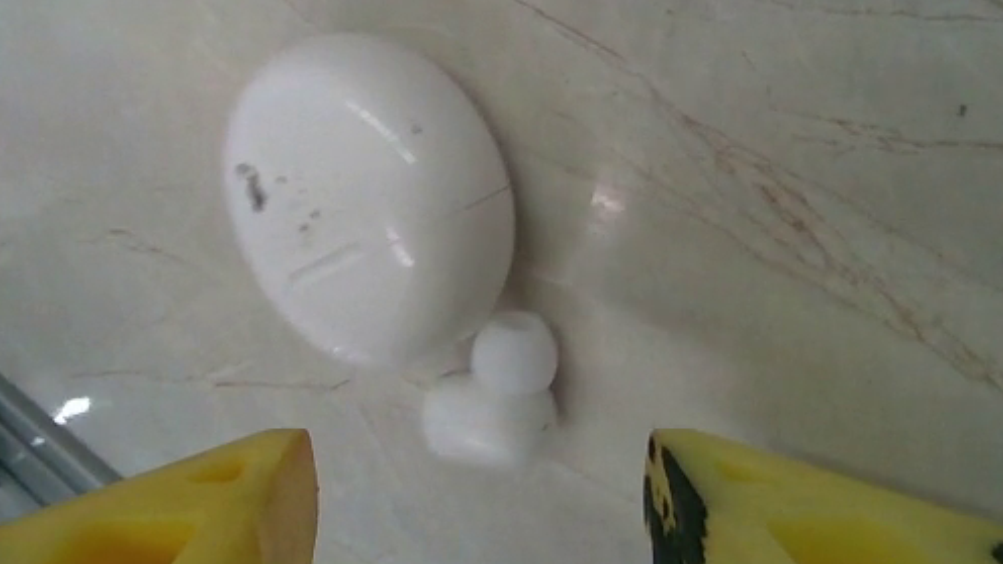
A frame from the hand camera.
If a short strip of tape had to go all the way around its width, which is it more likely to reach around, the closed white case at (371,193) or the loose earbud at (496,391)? The loose earbud.
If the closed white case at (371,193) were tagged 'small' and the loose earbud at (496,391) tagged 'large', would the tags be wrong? Yes.
